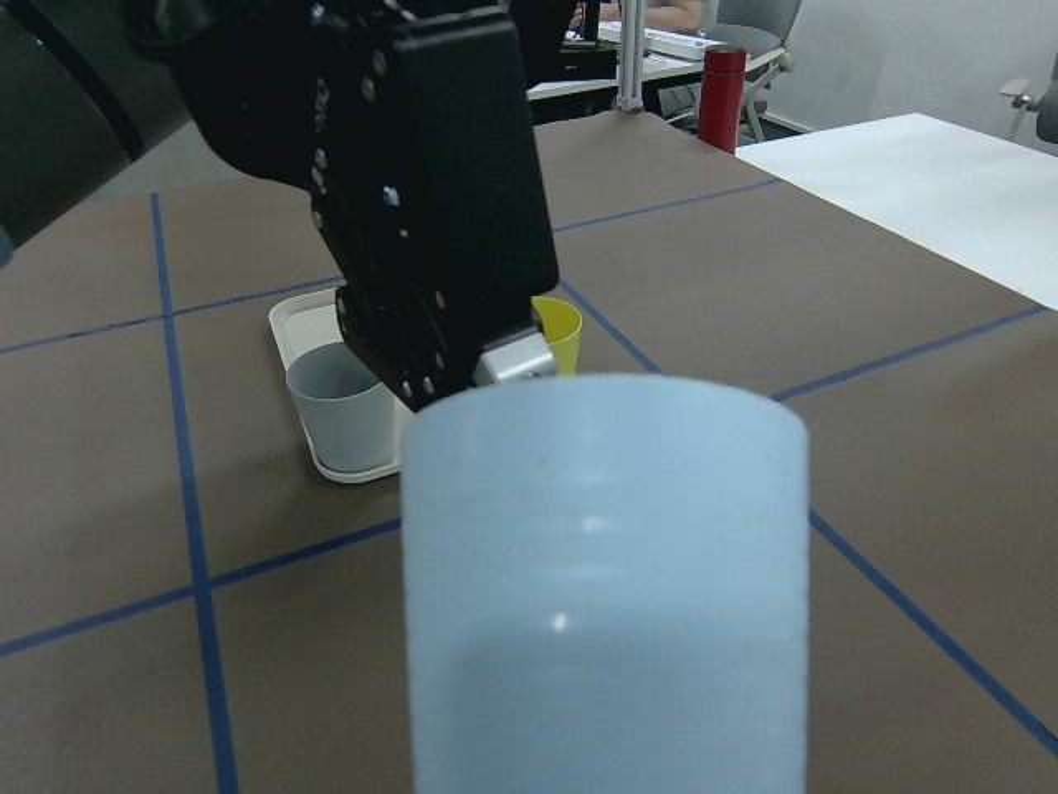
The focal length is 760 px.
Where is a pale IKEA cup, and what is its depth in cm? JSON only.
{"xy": [604, 533], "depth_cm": 12.6}
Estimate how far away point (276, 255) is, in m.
0.919
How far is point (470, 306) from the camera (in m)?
0.193
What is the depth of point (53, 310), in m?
0.826
